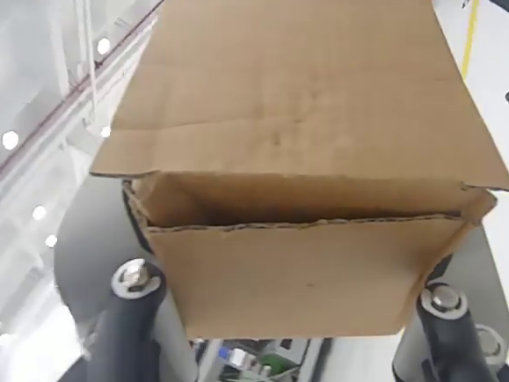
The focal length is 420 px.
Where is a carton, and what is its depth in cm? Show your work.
Pixel: (290, 145)
Opposite edges: (92, 163), (504, 163)
Size in the image = 504 - 92 = 412 px
Real size ~ 8.6 cm
Depth = focal length * real size / size in the image = 420 * 8.6 / 412 = 8.8 cm
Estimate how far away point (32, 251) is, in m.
7.492
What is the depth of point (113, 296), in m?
0.087
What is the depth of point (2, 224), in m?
6.692
